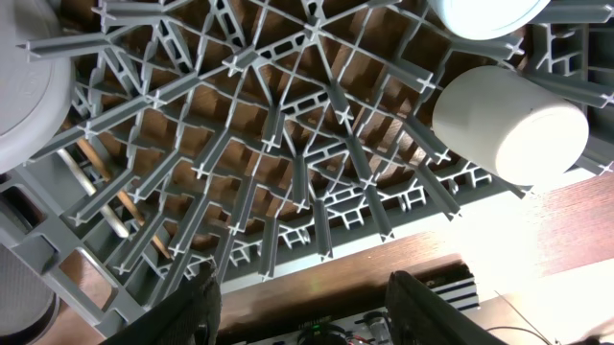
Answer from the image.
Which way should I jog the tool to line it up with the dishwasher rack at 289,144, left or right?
My answer: left.
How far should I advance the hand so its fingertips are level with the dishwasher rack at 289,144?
The dishwasher rack at 289,144: 20.0 cm.
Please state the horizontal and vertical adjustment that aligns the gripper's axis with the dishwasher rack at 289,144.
Shift 1.5 cm to the left and 2.5 cm down.
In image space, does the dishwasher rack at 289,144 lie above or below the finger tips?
In the photo, the dishwasher rack at 289,144 is above the finger tips.
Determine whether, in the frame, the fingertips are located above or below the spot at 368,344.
In the frame, the fingertips are above the spot at 368,344.
